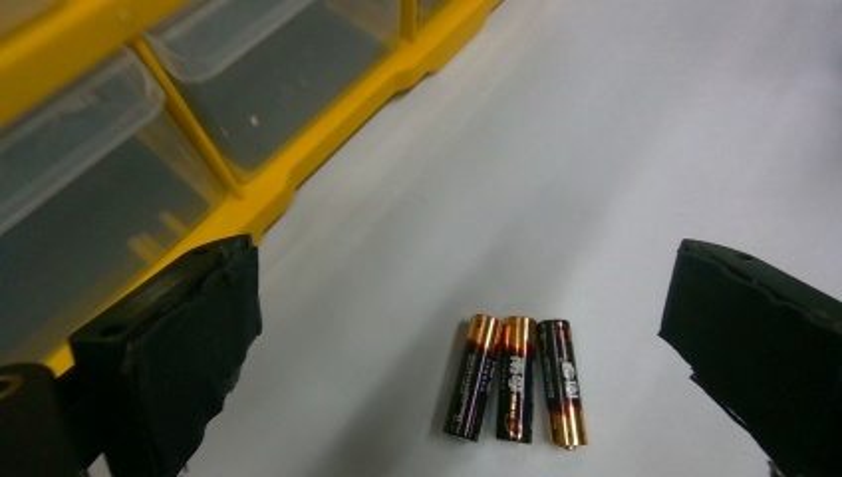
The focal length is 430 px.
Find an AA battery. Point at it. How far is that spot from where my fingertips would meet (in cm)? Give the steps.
Where the fingertips would meet: at (457, 267), depth ≈ 11.4 cm
AA battery: at (553, 328), depth ≈ 17.9 cm
Ahead = object depth - fingertip depth = 17.9 - 11.4 = 6.5 cm
Right of the fingertips ≈ 4.5 cm
Down from the fingertips ≈ 3.0 cm
Straight-line distance = sqrt(ahead^2 + right^2 + down^2) = sqrt(6.5^2 + 4.5^2 + 3.0^2) = 8.5 cm
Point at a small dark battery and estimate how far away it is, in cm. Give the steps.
Position in the image: (465, 410)
Edges: (460, 435), (489, 317)
Size in pixels = sqrt((489 - 460)^2 + (435 - 317)^2) = 122 px
Actual size ≈ 4.7 cm
Distance from the camera = focal length * actual size / size in pixels = 430 * 4.7 / 122 = 16.6 cm
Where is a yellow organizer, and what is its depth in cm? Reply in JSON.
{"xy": [74, 34], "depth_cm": 9.8}
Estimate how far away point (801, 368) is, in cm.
6.5
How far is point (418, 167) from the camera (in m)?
0.23
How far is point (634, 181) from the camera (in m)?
0.23
